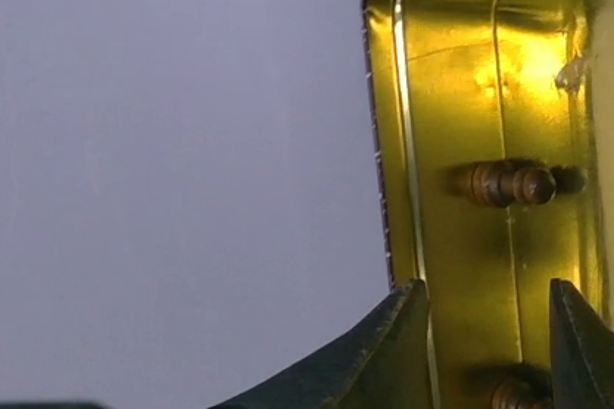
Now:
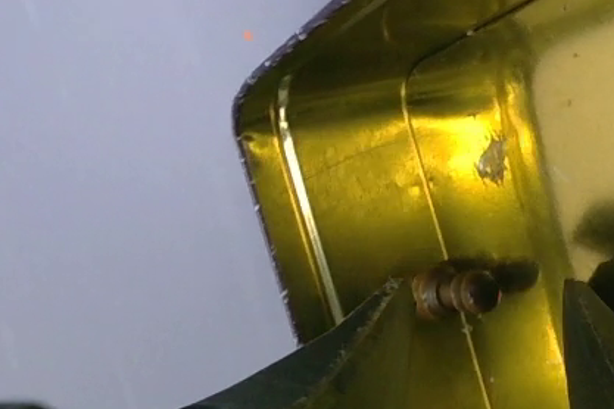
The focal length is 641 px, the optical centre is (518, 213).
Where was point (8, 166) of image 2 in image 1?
[105, 22]
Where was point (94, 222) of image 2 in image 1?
[168, 82]
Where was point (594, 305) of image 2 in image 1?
on the gripper
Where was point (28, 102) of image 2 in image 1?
out of view
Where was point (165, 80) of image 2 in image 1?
out of view
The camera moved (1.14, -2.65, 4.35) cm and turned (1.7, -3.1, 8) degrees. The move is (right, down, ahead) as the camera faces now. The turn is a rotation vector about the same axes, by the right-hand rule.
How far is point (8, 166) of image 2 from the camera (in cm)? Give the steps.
In image 1: (105, 22)
Lens distortion: too large to triangulate
Estimated depth ≈ 18.7 cm
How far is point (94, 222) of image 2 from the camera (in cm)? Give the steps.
In image 1: (168, 82)
Lens distortion: small
With the camera's turn undone = (168, 82) rotated by (-1.7, 3.1, -8) degrees = (200, 151)
Disparity in x = 200 - 94 = 106 px
Pixels from centre = 200 - 518 = -318 px
Depth = (focal length × move right - pixels from centre × move ahead) / disparity = (641 × 1.14 - (-318) × 4.35) / 106 = (730.74 - (-1383.3)) / 106 = 2114.04 / 106 = 19.9 cm
